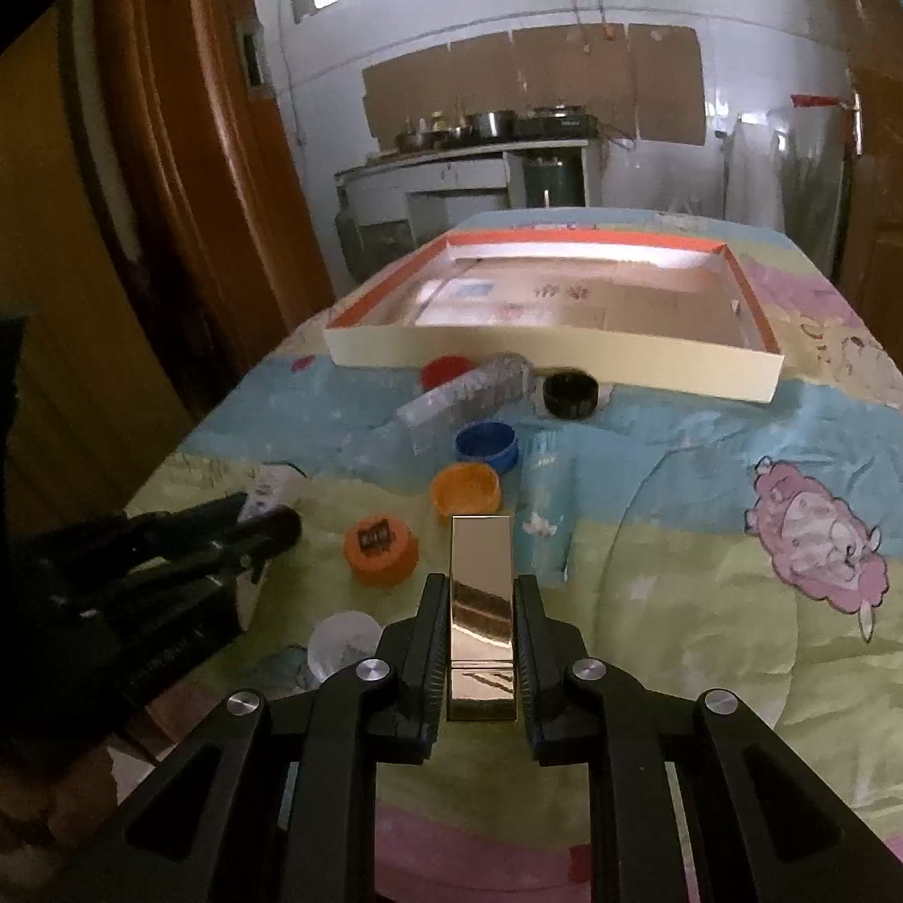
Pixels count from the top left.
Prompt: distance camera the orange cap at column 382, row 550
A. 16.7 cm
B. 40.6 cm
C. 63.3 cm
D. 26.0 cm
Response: A

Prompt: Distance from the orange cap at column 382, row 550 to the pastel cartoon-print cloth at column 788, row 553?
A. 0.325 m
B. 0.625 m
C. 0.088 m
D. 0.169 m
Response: D

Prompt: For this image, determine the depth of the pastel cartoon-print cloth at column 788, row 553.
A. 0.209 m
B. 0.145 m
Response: B

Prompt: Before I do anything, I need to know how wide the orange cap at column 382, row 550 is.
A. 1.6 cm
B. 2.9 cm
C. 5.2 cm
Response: B

